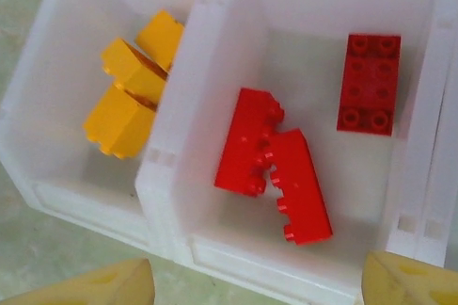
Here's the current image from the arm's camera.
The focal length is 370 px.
Input: Is the gripper's right side, from the camera's view, the side facing the yellow bricks at (130, 90)?
Output: no
Input: Viewing this photo on a small screen that starts at the top and scrolls down, which of the yellow bricks at (130, 90) or the red bricks at (272, 160) comes into view last?
Output: the red bricks
Input: After turning the printed photo 180 degrees, which side of the yellow bricks at (130, 90) is the red bricks at (272, 160) on, left or right?
Output: left
